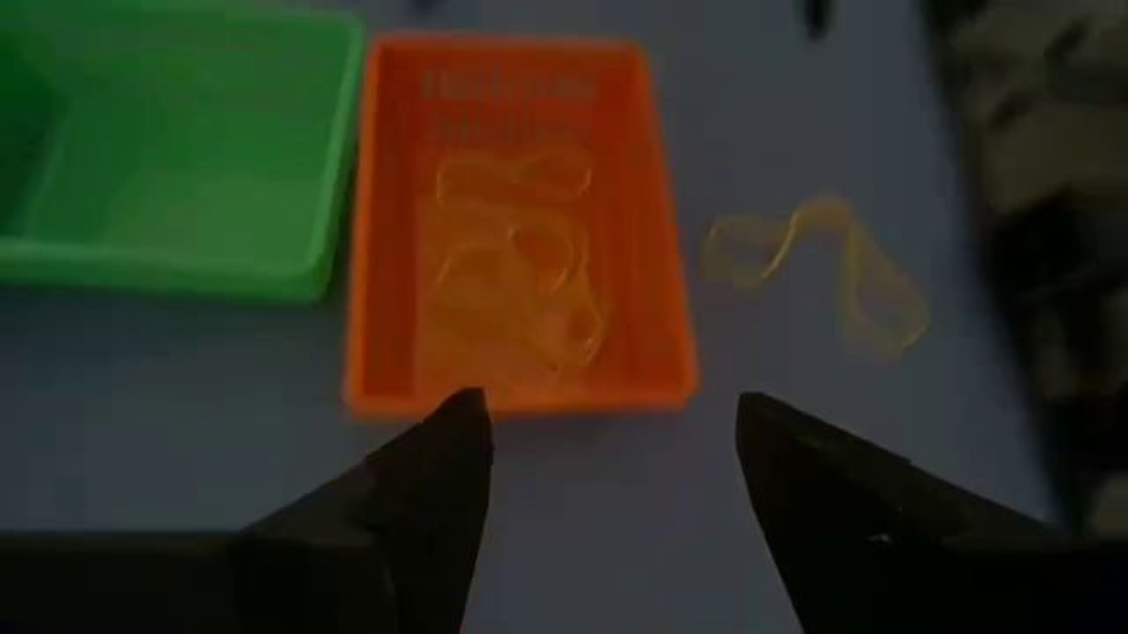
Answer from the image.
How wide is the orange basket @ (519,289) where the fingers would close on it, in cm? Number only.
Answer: 11.3
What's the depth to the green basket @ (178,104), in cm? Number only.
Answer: 25.5
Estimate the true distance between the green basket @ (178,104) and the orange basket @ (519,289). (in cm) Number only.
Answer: 17.5
